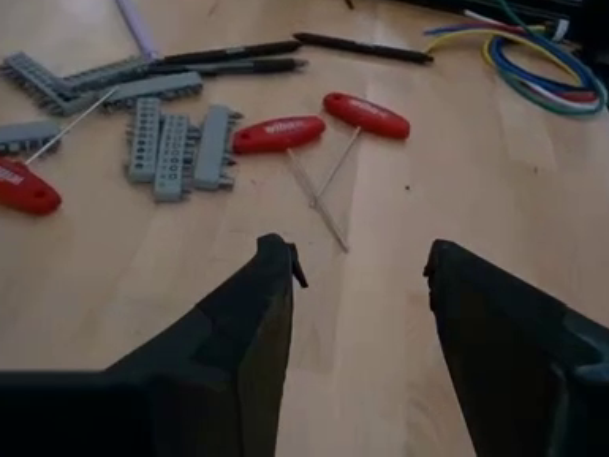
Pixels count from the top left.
Is the red handle at pixel (348, 108) at a distance of less than 700 millimetres from the tips of the gripper fingers? -> Yep.
